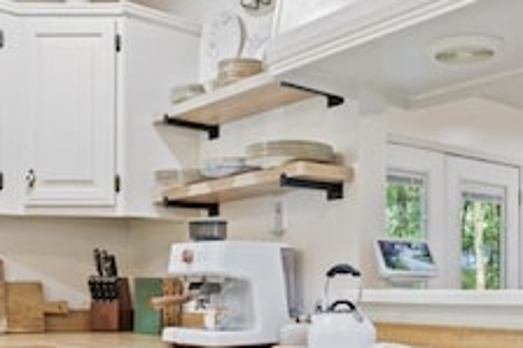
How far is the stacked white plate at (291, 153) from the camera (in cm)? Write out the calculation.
Endpoints: (245, 156), (336, 151)
Physical span: about 28.8 cm
Span in the image = sqrt((336 - 245)^2 + (156 - 151)^2) = 91 px
Focal length: about 710 px
Distance = focal length * physical span / span in the image = 710 * 28.8 / 91 = 224.7 cm
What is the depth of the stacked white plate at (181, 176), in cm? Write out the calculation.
Endpoints: (154, 178), (202, 174)
Physical span: about 18.4 cm
Span in the image = sqrt((202 - 154)^2 + (178 - 174)^2) = 48 px
Distance = focal length * physical span / span in the image = 710 * 18.4 / 48 = 272.2 cm
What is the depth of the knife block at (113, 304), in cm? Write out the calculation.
Endpoints: (110, 279), (110, 332)
Physical span: about 22.8 cm
Span in the image = 332 - 279 = 53 px
Distance = focal length * physical span / span in the image = 710 * 22.8 / 53 = 305.4 cm
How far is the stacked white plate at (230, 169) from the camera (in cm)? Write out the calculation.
Endpoints: (199, 172), (253, 165)
Physical span: about 18.3 cm
Span in the image = sqrt((253 - 199)^2 + (172 - 165)^2) = 54 px
Distance = focal length * physical span / span in the image = 710 * 18.3 / 54 = 240.6 cm
